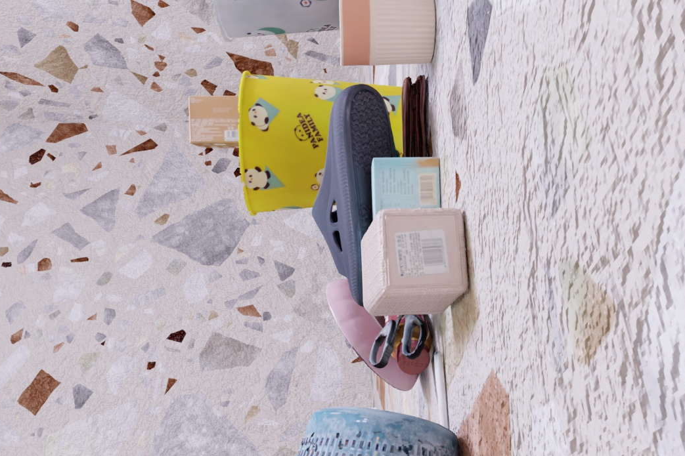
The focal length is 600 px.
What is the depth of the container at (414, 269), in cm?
57.4
